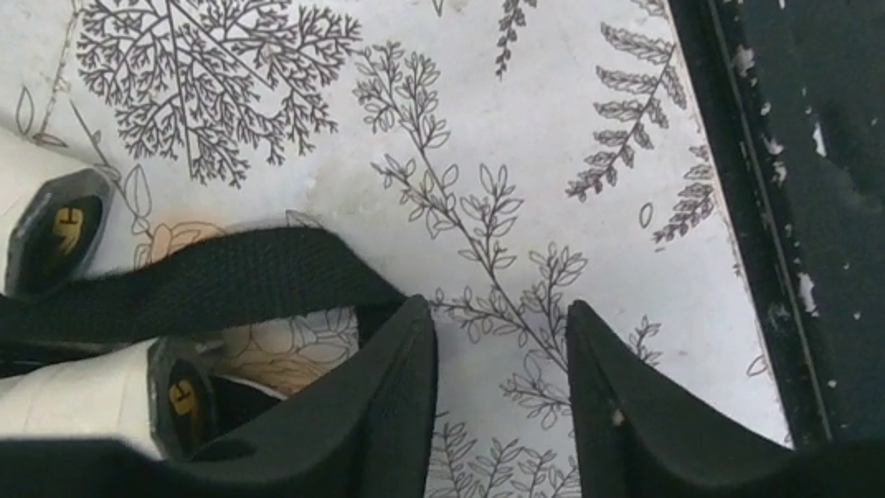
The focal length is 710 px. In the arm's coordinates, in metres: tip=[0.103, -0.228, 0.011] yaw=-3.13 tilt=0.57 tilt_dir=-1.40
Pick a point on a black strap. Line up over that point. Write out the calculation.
Black strap: pixel (278, 272)
Going straight down, the gripper lands at: (505, 299)
Offset right in the picture ≈ -0.049 m
Offset up in the picture ≈ 0.007 m
Picture right, in the arm's axes = (cos(yaw), sin(yaw)) = (cos(-3.13), sin(-3.13)) = (-1.000, -0.012)
Picture up, in the arm's axes = (-sin(yaw), cos(yaw)) = (0.012, -1.000)
Move = offset right × picture right + offset up × picture up = -0.049 × (-1.000, -0.012) + 0.007 × (0.012, -1.000) = (0.049, -0.006) m
Goal = tip + move = (0.103, -0.228) + (0.049, -0.006) = (0.152, -0.234) m
Distance to move = √(0.049² + (-0.006)²) = 0.049 m
Already lined up (within 0.02 m)? 0.049 ≥ 0.02, so no
